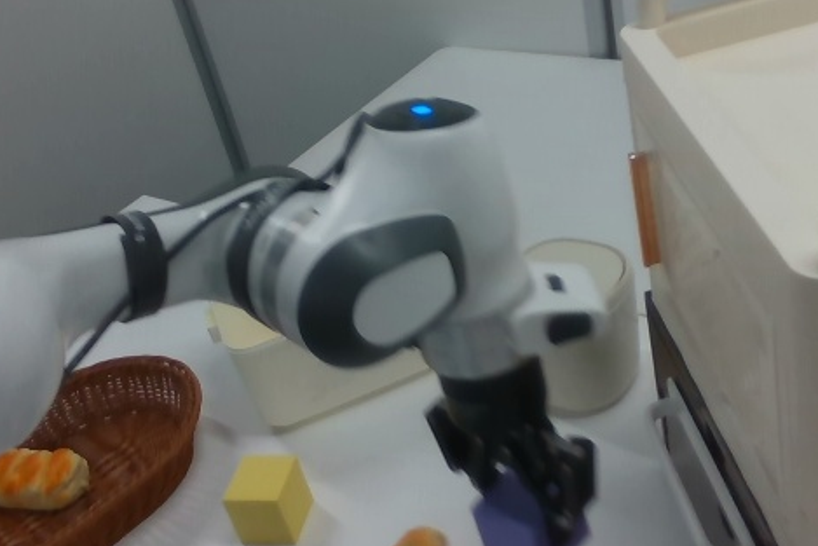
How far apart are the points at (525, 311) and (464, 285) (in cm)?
5.1
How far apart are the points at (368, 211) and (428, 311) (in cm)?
6.9
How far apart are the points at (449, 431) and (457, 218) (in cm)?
22.8
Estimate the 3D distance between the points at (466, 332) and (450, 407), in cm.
8.2
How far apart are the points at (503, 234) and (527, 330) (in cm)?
7.0
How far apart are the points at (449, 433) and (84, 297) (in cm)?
31.3
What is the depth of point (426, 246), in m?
0.612
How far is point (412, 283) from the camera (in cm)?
61.2
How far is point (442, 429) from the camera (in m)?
0.805
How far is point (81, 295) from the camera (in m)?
0.612
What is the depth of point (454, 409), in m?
0.734
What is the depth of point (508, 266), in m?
0.674
